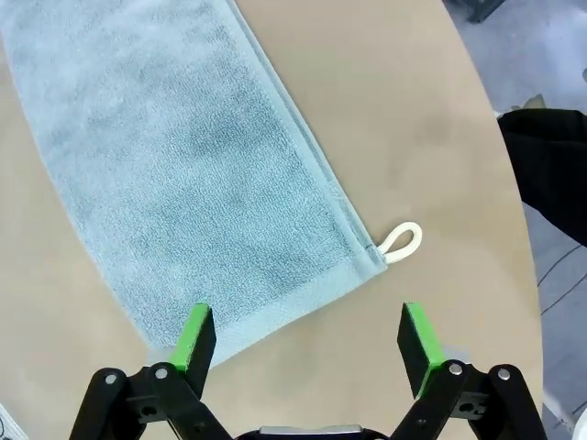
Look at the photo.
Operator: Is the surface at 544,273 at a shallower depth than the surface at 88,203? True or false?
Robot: False.
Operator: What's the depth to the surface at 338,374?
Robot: 23.3 centimetres.
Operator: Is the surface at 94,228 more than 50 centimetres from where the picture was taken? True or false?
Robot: False.
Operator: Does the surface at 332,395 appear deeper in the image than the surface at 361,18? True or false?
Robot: True.
